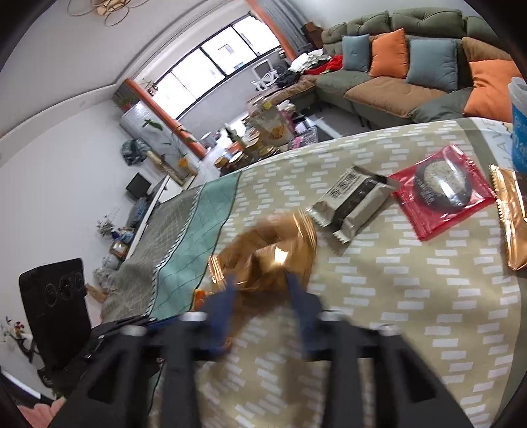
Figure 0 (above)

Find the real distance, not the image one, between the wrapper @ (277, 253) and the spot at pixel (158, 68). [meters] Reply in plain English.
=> About 5.14 m.
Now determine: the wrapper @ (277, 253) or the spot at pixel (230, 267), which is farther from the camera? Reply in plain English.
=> The spot at pixel (230, 267) is further away.
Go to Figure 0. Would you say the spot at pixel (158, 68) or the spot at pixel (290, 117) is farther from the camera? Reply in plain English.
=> The spot at pixel (158, 68) sits farther back.
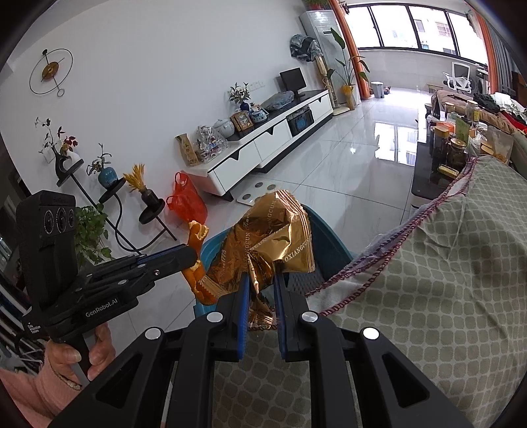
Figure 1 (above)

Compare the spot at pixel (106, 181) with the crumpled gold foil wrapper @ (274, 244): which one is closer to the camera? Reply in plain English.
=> The crumpled gold foil wrapper @ (274, 244) is closer.
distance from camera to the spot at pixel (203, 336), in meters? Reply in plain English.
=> 0.06 m or so.
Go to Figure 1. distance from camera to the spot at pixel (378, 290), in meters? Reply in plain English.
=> Around 0.11 m.
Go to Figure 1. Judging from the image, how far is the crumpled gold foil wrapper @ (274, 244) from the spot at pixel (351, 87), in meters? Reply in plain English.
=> About 3.18 m.
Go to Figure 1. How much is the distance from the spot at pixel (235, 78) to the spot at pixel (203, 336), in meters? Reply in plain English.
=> 2.11 m or so.
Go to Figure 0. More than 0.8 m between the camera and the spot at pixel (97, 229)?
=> yes
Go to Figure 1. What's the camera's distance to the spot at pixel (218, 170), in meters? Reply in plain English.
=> 1.42 m.
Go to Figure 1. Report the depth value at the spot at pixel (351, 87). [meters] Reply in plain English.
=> Estimated at 2.19 m.
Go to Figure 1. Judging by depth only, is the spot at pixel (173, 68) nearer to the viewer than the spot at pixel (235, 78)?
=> yes
